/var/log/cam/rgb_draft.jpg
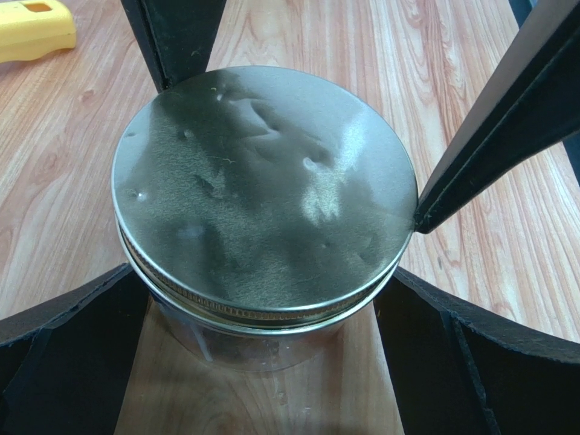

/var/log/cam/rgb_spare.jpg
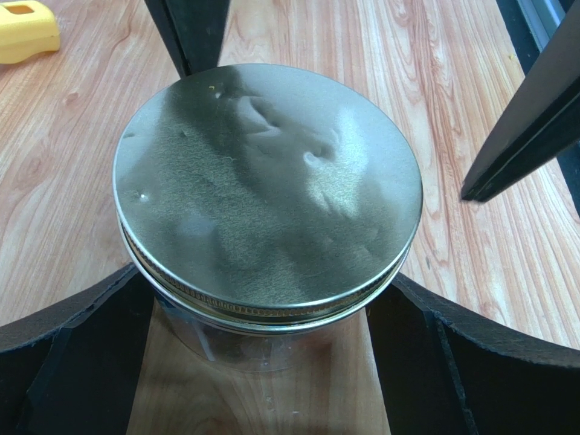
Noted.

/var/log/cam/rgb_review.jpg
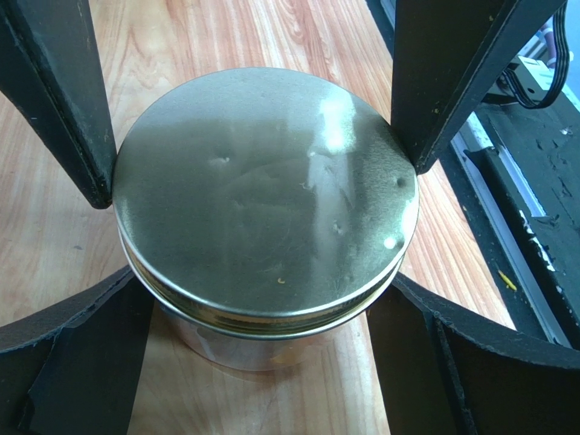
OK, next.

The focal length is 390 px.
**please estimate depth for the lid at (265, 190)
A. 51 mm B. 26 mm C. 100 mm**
C

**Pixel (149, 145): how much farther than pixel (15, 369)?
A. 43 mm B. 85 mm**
A

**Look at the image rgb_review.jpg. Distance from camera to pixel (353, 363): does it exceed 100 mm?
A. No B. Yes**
B

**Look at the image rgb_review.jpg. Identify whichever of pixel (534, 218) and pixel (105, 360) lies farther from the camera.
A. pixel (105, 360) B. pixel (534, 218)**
B

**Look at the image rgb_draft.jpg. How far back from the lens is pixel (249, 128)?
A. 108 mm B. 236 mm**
A

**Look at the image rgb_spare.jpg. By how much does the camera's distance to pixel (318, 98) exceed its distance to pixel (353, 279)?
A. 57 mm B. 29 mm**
B

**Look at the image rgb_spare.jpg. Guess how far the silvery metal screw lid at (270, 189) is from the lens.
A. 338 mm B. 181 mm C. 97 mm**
C

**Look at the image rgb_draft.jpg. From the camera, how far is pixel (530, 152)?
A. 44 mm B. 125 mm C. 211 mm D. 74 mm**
D

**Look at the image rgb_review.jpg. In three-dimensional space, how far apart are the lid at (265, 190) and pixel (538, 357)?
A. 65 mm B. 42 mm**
A

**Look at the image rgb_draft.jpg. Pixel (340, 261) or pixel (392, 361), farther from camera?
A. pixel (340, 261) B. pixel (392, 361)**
B

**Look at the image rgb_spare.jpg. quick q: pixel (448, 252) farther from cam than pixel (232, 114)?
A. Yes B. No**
A

